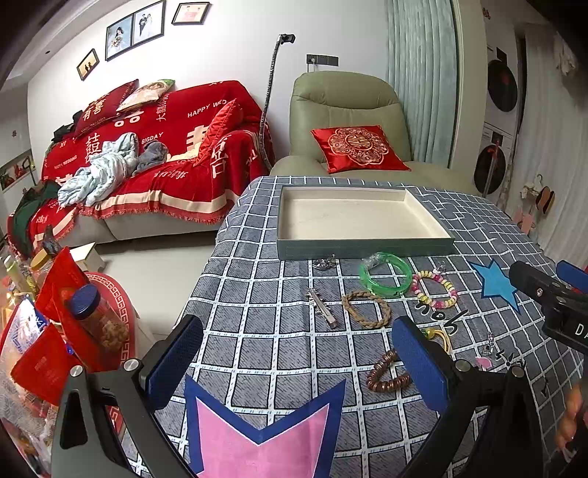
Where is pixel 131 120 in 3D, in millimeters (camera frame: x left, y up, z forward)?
(1279, 1017, 1186)

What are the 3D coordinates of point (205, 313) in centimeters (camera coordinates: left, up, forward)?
(10.9, -7.3, 24.9)

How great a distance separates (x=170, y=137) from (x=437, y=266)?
171.8cm

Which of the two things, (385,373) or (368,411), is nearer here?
(368,411)

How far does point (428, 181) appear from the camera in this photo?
870 millimetres

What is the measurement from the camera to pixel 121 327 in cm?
40.1

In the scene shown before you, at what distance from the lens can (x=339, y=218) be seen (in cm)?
41.6

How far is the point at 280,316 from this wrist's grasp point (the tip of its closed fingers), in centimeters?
13.0

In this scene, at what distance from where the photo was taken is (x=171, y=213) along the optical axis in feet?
3.328

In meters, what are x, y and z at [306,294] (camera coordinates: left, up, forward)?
(-0.012, -0.052, 0.274)

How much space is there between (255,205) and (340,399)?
15.51 inches

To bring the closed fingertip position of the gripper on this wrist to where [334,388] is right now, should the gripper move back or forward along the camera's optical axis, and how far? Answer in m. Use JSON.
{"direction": "forward", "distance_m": 0.049}

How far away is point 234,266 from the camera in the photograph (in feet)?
1.044

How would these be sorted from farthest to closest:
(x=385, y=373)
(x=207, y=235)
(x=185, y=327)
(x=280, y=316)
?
1. (x=207, y=235)
2. (x=280, y=316)
3. (x=385, y=373)
4. (x=185, y=327)

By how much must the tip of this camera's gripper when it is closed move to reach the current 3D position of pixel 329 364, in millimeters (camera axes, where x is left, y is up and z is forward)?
(-32, -76, 70)

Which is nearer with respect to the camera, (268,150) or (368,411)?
(368,411)

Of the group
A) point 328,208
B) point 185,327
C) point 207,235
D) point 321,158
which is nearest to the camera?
point 185,327

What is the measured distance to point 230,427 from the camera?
0.489 ft

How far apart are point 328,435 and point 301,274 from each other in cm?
20.2

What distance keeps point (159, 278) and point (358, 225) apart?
112.4 centimetres

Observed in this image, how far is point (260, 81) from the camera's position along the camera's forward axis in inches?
55.13

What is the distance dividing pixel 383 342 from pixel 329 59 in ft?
6.556

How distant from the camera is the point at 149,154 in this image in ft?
3.879

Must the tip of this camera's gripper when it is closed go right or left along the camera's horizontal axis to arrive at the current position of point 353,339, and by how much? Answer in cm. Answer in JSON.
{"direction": "right", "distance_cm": 6.0}

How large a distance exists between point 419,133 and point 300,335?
1.528 m

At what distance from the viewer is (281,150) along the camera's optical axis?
172.3cm
